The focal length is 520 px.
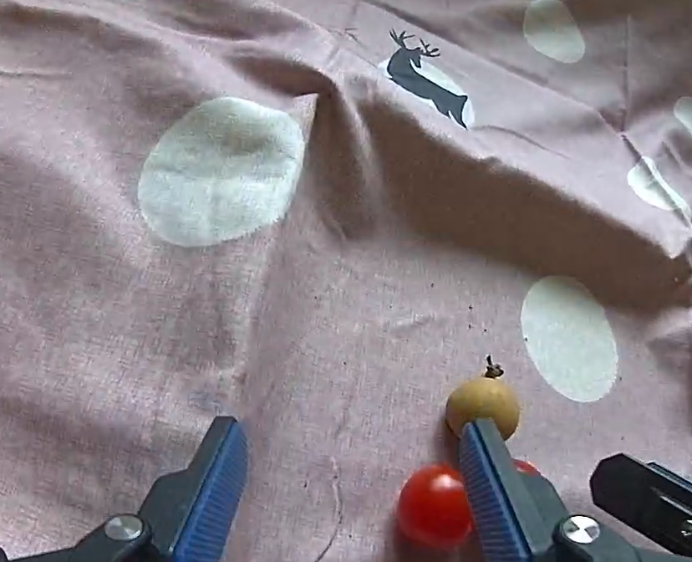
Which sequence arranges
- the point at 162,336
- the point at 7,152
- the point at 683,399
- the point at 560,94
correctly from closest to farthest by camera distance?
1. the point at 162,336
2. the point at 7,152
3. the point at 683,399
4. the point at 560,94

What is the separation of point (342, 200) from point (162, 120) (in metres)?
0.083

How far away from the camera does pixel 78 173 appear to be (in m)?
0.175

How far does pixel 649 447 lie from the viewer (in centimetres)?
21.9

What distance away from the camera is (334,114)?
0.211 m

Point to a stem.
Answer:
[493,369]

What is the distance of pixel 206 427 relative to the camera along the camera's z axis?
0.126 m

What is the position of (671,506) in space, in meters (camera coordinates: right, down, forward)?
(0.089, 0.061, 0.110)

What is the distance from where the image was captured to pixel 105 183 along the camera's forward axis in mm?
177

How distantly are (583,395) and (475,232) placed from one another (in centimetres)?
9.5

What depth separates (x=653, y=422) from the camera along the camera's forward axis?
0.229 meters

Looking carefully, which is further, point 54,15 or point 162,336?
point 54,15

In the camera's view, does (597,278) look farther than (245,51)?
Yes

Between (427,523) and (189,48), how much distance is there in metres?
0.228

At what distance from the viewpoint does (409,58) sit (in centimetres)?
31.0

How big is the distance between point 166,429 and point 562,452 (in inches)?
6.49

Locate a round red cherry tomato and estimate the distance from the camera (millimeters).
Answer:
(434, 505), 146 millimeters

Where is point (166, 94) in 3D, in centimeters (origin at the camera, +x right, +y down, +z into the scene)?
(-7.6, -7.9, 19.9)

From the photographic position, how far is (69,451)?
122mm
